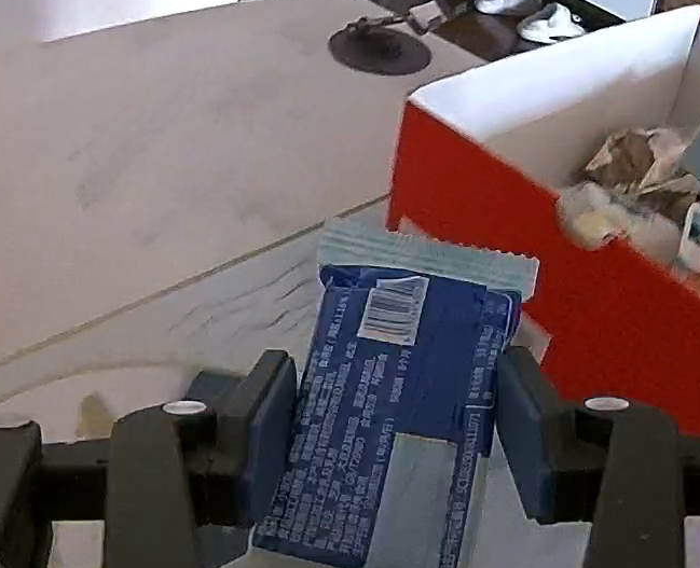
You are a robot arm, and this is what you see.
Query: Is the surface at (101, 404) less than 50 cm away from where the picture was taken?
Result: yes
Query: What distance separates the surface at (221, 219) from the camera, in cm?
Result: ~43.1 cm
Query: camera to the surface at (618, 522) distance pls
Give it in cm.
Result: ~7.7 cm
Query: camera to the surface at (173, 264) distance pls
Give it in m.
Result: ~0.402 m
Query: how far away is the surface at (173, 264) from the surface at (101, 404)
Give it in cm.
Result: ~9.4 cm
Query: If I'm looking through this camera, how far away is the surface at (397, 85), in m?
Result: ~0.556 m
